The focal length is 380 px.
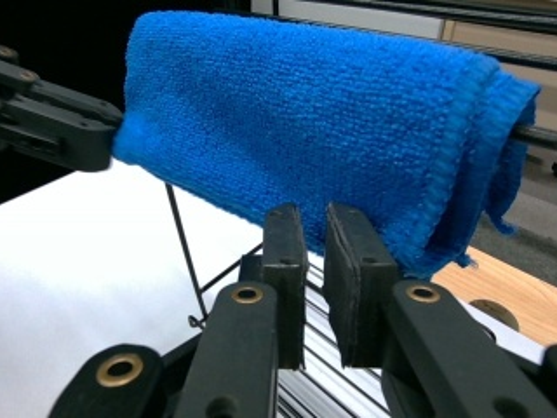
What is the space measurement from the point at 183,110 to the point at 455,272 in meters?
0.361

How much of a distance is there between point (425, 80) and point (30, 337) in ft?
1.325

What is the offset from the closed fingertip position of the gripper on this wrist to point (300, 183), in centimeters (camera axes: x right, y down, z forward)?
(-0.1, -1.5, 2.2)

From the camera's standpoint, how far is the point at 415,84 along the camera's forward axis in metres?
0.110

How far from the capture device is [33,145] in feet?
0.521

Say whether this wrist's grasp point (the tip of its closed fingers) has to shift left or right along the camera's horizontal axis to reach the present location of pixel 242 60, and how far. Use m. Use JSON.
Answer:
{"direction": "left", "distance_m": 0.022}

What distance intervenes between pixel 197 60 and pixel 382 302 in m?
0.117

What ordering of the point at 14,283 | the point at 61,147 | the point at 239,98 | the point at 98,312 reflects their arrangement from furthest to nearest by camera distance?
1. the point at 14,283
2. the point at 98,312
3. the point at 61,147
4. the point at 239,98

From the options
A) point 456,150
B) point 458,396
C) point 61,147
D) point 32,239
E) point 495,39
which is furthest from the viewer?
point 495,39

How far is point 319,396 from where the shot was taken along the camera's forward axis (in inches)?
11.89

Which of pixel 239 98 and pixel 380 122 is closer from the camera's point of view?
pixel 380 122

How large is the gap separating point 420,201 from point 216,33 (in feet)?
0.319

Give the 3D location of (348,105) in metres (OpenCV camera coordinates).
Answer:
(0.022, -0.033, 0.119)

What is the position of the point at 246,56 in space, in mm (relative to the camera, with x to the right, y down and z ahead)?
(-12, -55, 136)

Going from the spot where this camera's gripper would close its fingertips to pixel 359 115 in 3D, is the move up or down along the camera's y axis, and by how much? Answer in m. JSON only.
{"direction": "up", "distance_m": 0.035}

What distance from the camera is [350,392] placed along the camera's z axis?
0.303 m

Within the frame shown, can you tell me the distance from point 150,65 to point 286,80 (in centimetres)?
6.9

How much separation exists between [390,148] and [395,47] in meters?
0.031

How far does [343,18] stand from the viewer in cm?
139.9

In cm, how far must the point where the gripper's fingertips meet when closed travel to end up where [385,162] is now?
3.2

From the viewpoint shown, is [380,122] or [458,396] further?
[380,122]

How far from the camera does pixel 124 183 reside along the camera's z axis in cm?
54.2

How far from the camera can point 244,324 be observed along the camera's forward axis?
0.061m

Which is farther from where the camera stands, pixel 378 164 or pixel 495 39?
pixel 495 39

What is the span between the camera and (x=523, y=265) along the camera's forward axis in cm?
118.1

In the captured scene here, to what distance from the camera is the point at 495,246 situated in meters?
1.250

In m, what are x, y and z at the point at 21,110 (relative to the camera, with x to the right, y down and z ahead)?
(-0.104, -0.040, 0.152)
